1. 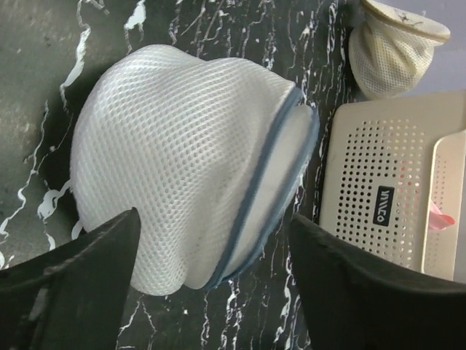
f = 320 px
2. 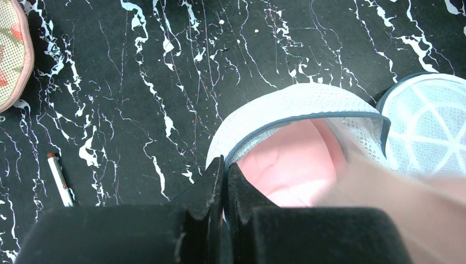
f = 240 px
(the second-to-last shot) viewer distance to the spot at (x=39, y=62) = 19.7cm
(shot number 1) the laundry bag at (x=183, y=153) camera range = 18.5cm
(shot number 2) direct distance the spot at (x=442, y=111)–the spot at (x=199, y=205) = 31.3cm
